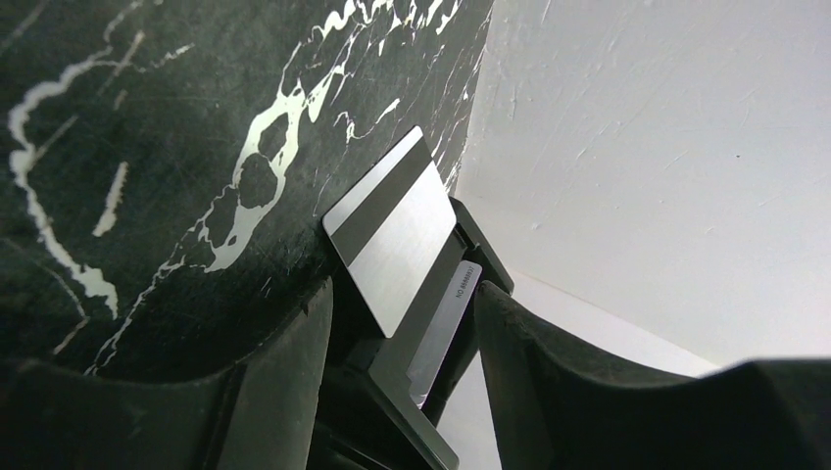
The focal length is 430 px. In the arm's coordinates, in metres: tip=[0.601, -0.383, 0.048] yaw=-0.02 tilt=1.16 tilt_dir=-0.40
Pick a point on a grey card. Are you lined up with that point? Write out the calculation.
Grey card: at (387, 236)
Spot straight below the gripper: (369, 274)
Gap right in the image ≈ 0.018 m
Gap up in the image ≈ -0.009 m, ignoring height (the point only appears above the landing spot because of the viewpoint)
Image right, in the arm's axes = (cos(yaw), sin(yaw)) = (cos(-0.02), sin(-0.02)) = (1.000, -0.020)
Image up, in the arm's axes = (-sin(yaw), cos(yaw)) = (0.020, 1.000)
Move = gap right × image right + gap up × image up = 0.018 × (1.000, -0.020) + (-0.009) × (0.020, 1.000) = (0.018, -0.009) m
Target = tip + move = (0.601, -0.383) + (0.018, -0.009) = (0.619, -0.392) m
Distance to move = √(0.018² + (-0.009)²) = 0.02012 m
Lined up (within 0.02 m)? 0.02012 ≥ 0.02, so no
